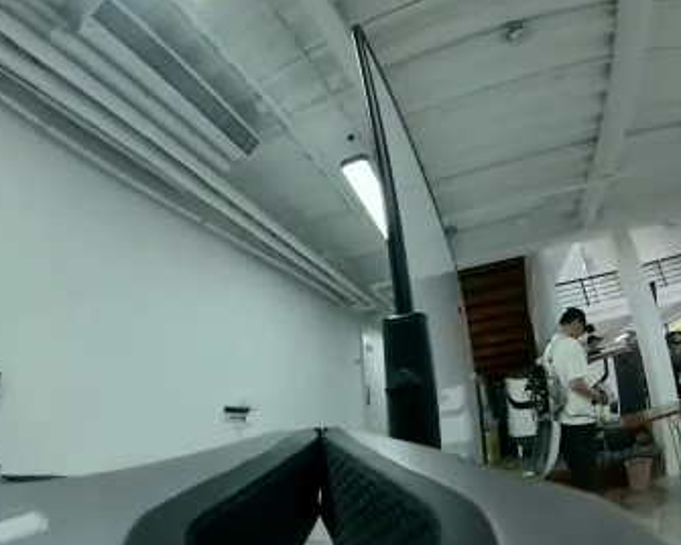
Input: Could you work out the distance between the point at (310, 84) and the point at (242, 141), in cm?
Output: 51.5cm
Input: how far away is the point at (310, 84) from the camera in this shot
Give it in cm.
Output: 160.5cm
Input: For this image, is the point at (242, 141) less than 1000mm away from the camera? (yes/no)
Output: no
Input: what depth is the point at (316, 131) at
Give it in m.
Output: 1.924m
